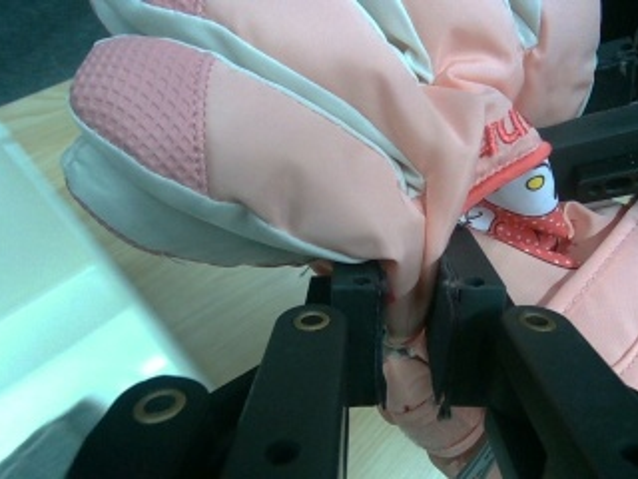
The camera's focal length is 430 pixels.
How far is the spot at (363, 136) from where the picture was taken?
3.2 inches.
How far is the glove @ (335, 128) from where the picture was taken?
3.1 inches.
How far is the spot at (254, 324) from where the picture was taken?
12.8 inches.
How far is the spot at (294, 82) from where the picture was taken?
3.0 inches.
